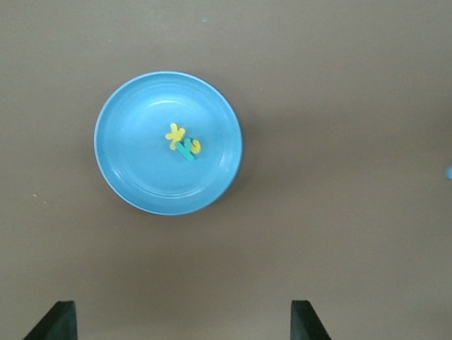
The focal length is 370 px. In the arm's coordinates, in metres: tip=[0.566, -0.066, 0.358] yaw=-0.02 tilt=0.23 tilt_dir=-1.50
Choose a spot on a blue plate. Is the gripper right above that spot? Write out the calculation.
Blue plate: pixel (165, 176)
Spot straight below the gripper: (194, 135)
Gap right in the image ≈ -0.042 m
Gap up in the image ≈ -0.058 m
Image right, in the arm's axes = (cos(yaw), sin(yaw)) = (cos(-0.02), sin(-0.02)) = (1.000, -0.020)
Image up, in the arm's axes = (-sin(yaw), cos(yaw)) = (0.020, 1.000)
Move = gap right × image right + gap up × image up = -0.042 × (1.000, -0.020) + (-0.058) × (0.020, 1.000) = (-0.043, -0.057) m
Goal = tip + move = (0.566, -0.066) + (-0.043, -0.057) = (0.523, -0.123) m
Length of the move = √((-0.043)² + (-0.057)²) = 0.071 m
Lined up (within 0.02 m)? 0.071 ≥ 0.02, so no
